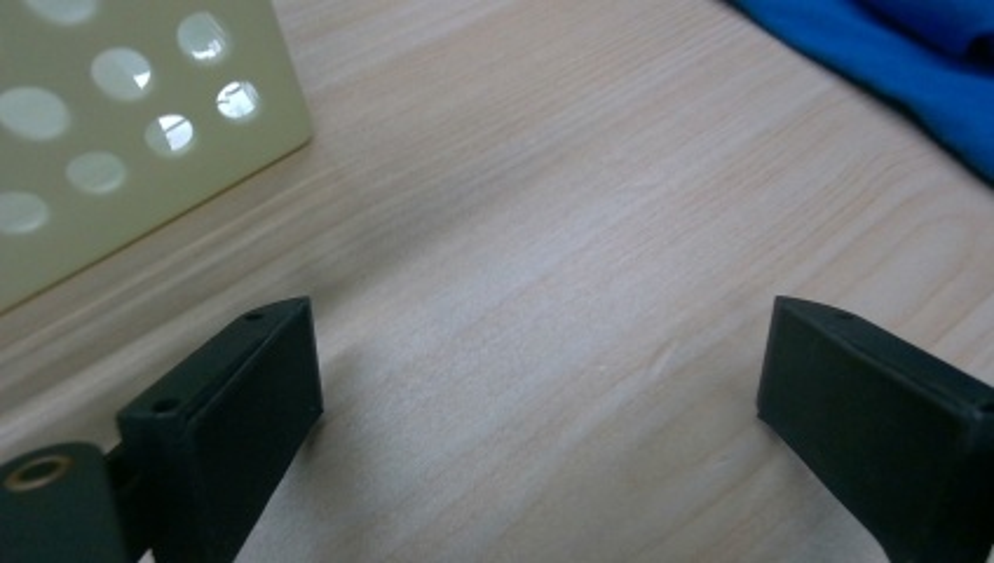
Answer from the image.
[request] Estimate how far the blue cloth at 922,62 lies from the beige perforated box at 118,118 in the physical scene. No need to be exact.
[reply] around 20 cm
